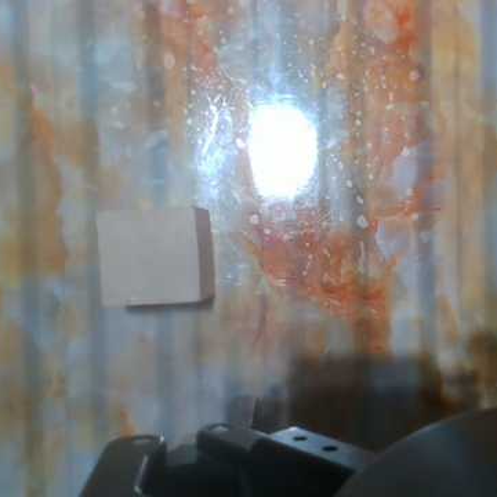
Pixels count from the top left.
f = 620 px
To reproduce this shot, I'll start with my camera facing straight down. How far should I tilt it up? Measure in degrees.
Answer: about 4 deg
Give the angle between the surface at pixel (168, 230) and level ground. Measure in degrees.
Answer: about 1 deg
